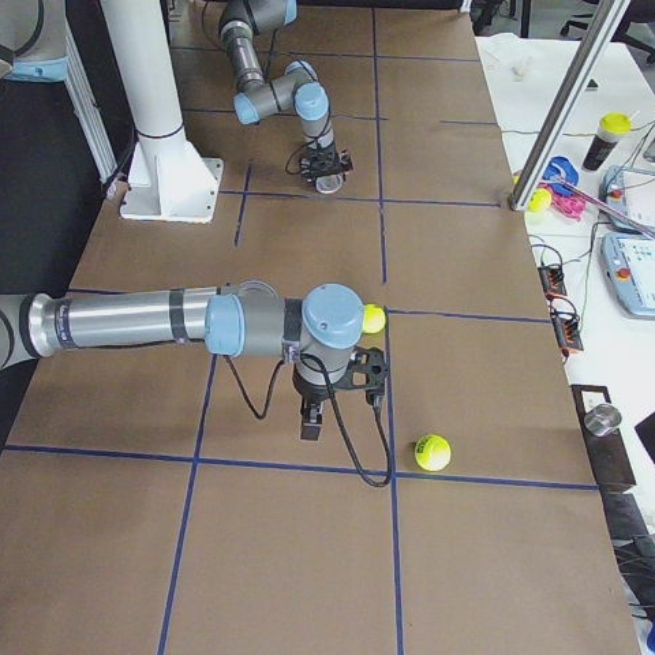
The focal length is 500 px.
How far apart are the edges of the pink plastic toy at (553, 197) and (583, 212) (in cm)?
10.3
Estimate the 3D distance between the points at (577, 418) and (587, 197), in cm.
86.7
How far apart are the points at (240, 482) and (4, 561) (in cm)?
44.4
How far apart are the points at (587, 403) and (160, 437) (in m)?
0.944
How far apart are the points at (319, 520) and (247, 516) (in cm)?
13.8
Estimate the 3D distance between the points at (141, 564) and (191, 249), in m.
0.771
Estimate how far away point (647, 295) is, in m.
1.367
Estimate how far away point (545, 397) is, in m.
1.099
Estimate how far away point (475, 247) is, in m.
1.355
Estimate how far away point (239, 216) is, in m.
1.419
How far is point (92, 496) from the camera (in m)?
0.980
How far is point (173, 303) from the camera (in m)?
0.728
